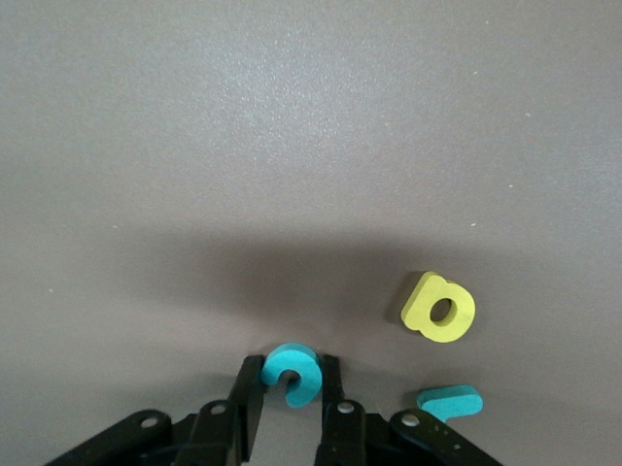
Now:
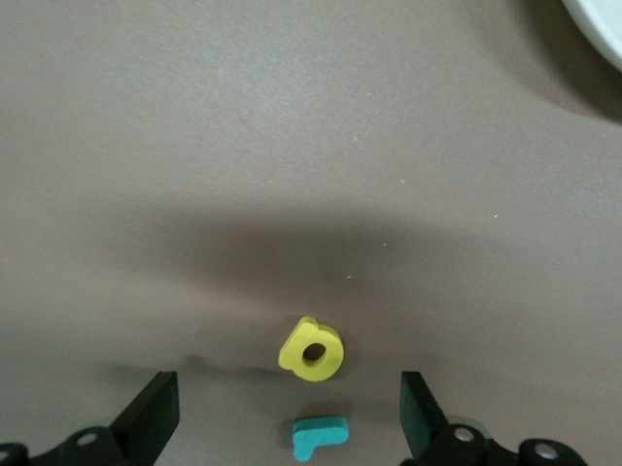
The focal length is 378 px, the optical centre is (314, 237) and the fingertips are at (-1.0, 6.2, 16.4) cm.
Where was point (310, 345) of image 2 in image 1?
[438, 301]
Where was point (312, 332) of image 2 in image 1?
[440, 286]
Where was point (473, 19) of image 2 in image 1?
out of view
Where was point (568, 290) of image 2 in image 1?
out of view
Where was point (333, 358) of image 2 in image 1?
[465, 315]
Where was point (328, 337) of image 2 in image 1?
[459, 291]
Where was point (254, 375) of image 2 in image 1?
[371, 343]
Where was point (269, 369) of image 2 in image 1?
[390, 334]
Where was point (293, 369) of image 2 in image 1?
[420, 329]
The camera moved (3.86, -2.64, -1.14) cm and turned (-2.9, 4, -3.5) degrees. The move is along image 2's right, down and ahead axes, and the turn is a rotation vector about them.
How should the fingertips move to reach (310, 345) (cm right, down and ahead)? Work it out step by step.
Match in image 1: (438, 301)
Lens distortion: small
Corrected for the turn = (438, 301) rotated by (2.9, -4, 3.5) degrees = (405, 287)
Disparity in x = 405 − 310 = 95 px
Pixels from centre = 405 − 314 = 91 px
Depth = (focal length × move right − pixels from centre × move ahead) ÷ disparity = (378 × 3.86 − 91 × (-1.14)) ÷ 95 = (1459.08 − (-103.74)) ÷ 95 = 1562.82 ÷ 95 = 16.5 cm
Right of the camera = (x − centre x) × depth ÷ focal length = (310 − 314) × 16.5 ÷ 378 = -0.2 cm
Down from the camera = (y − centre y) × depth ÷ focal length = (345 − 237) × 16.5 ÷ 378 = 4.7 cm
From the fingertips = (right, down, depth) − fingertips = (-0.2, 4.7, 16.5) − (-1.0, 6.2, 16.4) = (0.8, -1.5, 0.1) cm
Between the fingers? maybe
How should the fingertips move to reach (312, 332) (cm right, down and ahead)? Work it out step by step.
Match in image 1: (440, 286)
Lens distortion: small
Corrected for the turn = (440, 286) rotated by (2.9, -4, 3.5) degrees = (408, 272)
Disparity in x = 408 − 312 = 96 px
Pixels from centre = 408 − 314 = 94 px
Depth = (focal length × move right − pixels from centre × move ahead) ÷ disparity = (378 × 3.86 − 94 × (-1.14)) ÷ 96 = (1459.08 − (-107.16)) ÷ 96 = 1566.24 ÷ 96 = 16.3 cm
Right of the camera = (x − centre x) × depth ÷ focal length = (312 − 314) × 16.3 ÷ 378 = -0.1 cm
Down from the camera = (y − centre y) × depth ÷ focal length = (332 − 237) × 16.3 ÷ 378 = 4.1 cm
From the fingertips = (right, down, depth) − fingertips = (-0.1, 4.1, 16.3) − (-1.0, 6.2, 16.4) = (0.9, -2.1, -0.1) cm
Between the fingers? no
